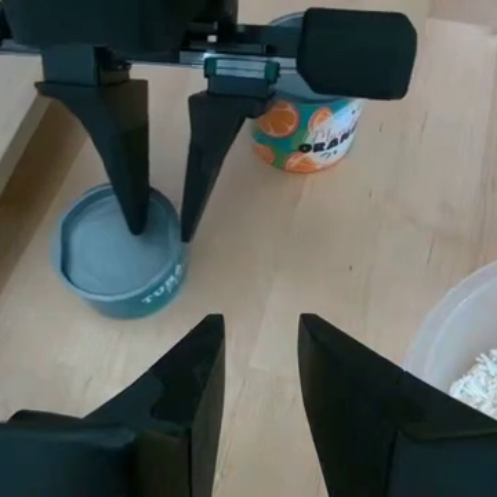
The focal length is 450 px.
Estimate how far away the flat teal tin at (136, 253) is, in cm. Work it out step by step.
Physical size ≈ 6.1 cm
Endpoints: (55, 246), (183, 258)
Size in the image = √((183 − 55)² + (258 − 246)²) = 129 px
Distance = focal length × physical size / size in the image = 450 × 6.1 / 129 = 21.3 cm
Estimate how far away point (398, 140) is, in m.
0.270
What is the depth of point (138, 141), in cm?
21.0
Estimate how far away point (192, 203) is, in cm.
20.3
